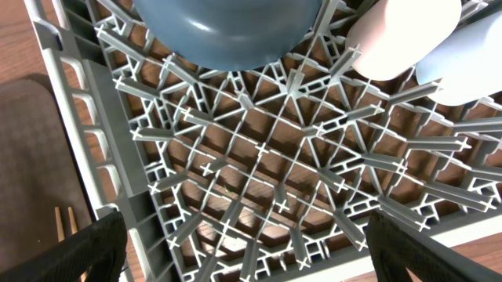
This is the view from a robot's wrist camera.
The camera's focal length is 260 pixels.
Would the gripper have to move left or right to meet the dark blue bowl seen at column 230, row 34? left
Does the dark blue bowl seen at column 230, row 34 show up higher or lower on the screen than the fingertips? higher
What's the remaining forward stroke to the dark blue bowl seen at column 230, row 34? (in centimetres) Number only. 17
